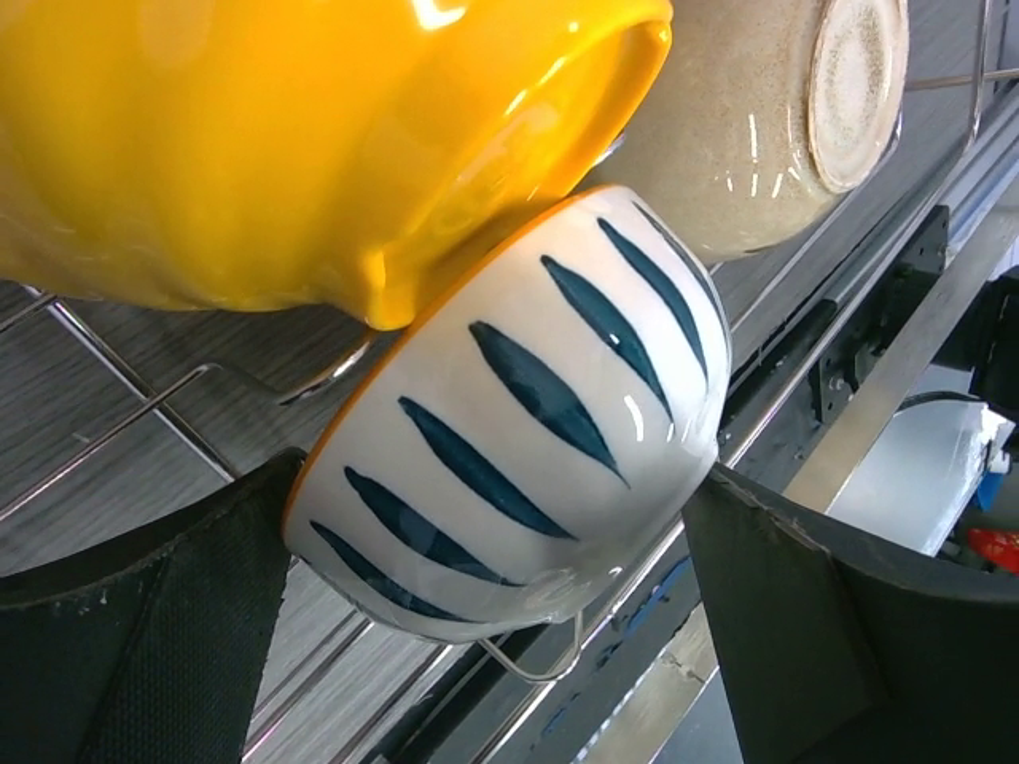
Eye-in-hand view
### Which image direction, left or right, takes a centred tool away from the rack at (320, 664)?
Right

### Assuming x increases rightward, does the rack at (320, 664) have a smaller x-coordinate than the image's centre pixel?
Yes

